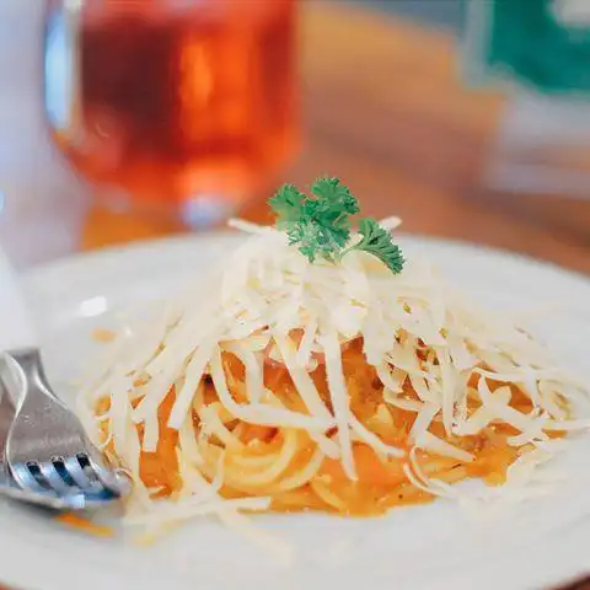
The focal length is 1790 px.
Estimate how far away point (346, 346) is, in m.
0.488
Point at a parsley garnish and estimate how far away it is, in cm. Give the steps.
Pixel: (331, 224)
Edges: (273, 197), (403, 259)
Size in pixels = √((403 − 273)² + (259 − 197)²) = 144 px
Actual size ≈ 4.0 cm
Distance = focal length × actual size / size in pixels = 1790 × 4.0 / 144 = 49.7 cm
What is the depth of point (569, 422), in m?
0.492
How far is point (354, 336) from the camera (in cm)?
48.1
